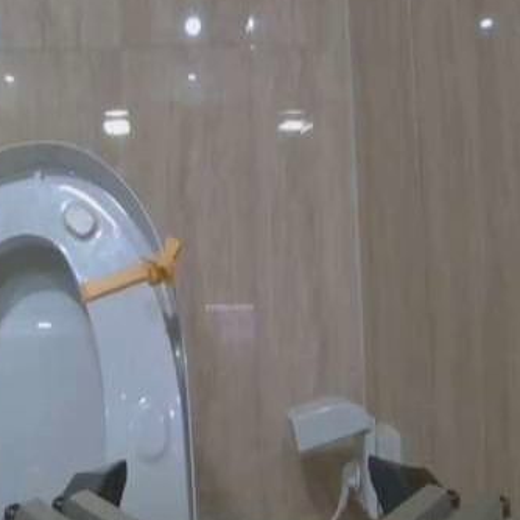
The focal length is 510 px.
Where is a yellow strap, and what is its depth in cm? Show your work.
Pixel: (154, 270)
Edges: (94, 300), (178, 256)
Size in pixels = √((178 − 94)² + (300 − 256)²) = 95 px
Physical size ≈ 10.2 cm
Depth = focal length × physical size ÷ size in pixels = 510 × 10.2 ÷ 95 = 54.8 cm
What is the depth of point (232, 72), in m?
0.90
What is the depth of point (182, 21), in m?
0.90
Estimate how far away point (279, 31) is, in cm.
91.0
